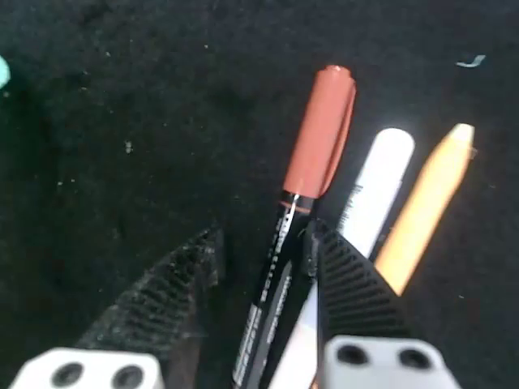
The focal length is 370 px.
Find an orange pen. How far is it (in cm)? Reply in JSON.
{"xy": [426, 203], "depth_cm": 12.5}
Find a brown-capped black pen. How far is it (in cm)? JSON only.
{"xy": [312, 154], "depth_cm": 11.5}
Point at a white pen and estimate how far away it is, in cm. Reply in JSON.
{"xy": [375, 182], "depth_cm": 12.2}
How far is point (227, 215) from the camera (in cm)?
12.5
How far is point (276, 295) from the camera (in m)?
0.122
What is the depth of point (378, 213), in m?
0.124
